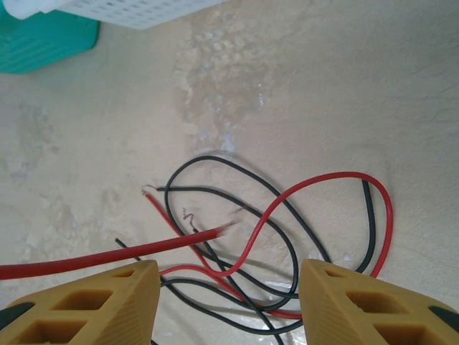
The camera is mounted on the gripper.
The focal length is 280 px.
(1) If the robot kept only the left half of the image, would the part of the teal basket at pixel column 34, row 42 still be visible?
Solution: yes
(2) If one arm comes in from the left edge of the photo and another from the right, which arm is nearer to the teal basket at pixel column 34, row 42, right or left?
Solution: left
